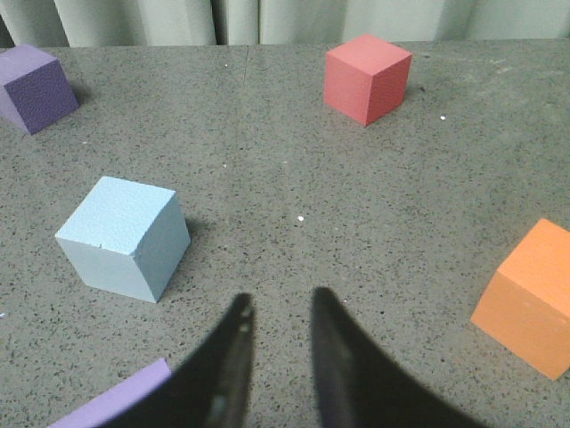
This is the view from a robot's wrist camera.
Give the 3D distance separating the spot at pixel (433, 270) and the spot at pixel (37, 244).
roughly 0.315m
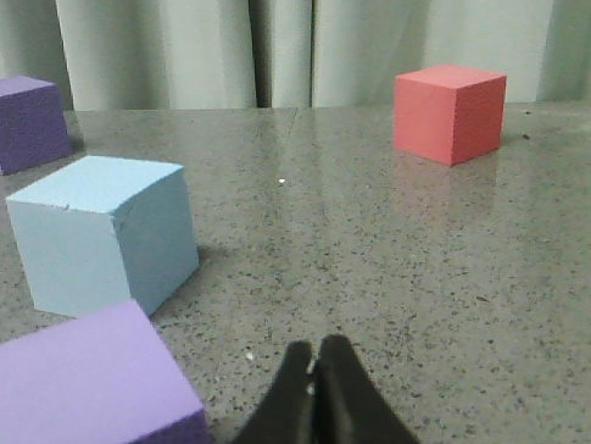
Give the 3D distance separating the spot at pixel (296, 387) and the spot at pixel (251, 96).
roughly 0.567m
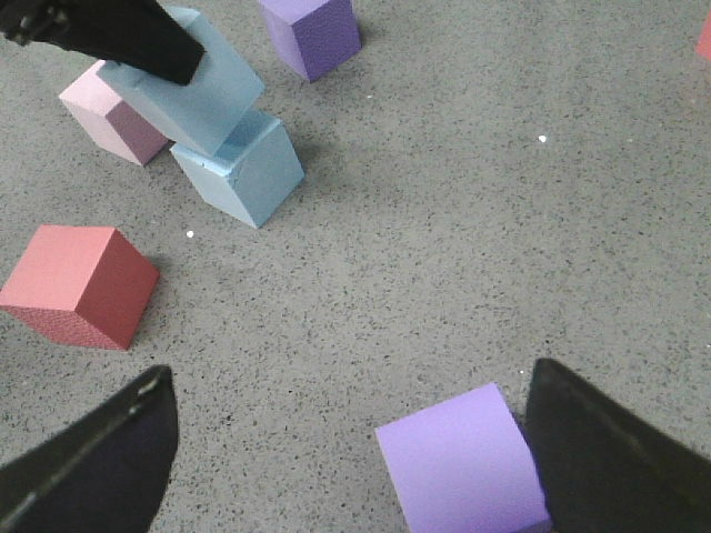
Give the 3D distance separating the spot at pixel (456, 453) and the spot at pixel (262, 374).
roughly 0.147m
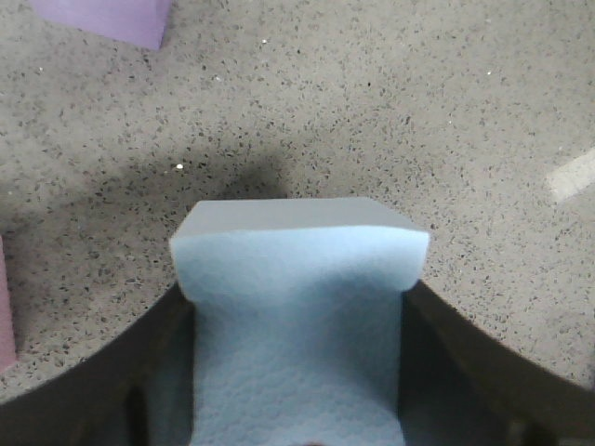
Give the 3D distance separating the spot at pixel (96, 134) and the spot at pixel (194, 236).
roughly 0.160m
